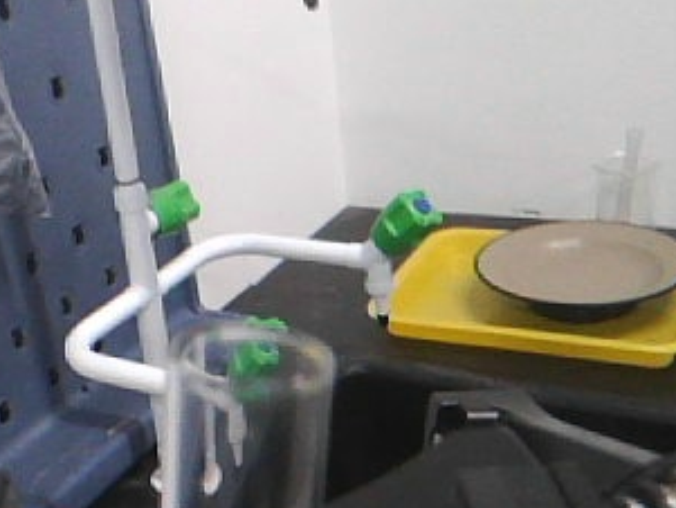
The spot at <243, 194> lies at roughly four feet from the camera.
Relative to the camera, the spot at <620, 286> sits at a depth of four feet.
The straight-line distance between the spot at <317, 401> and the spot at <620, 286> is four feet.
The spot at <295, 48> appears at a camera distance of five feet.
